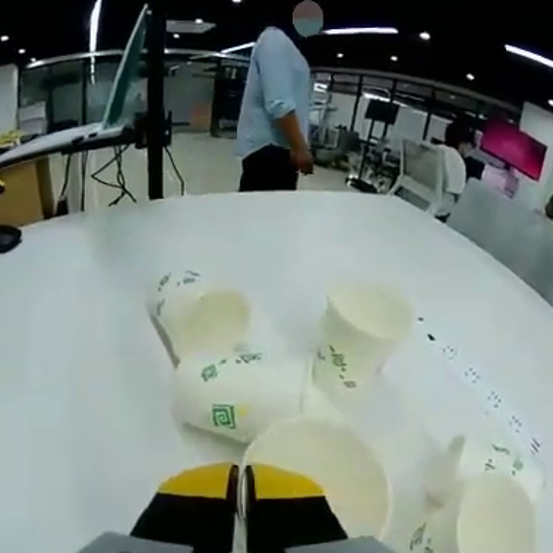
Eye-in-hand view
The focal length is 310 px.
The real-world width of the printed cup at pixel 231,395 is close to 5.6 cm.
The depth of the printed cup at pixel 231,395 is 18.1 cm.
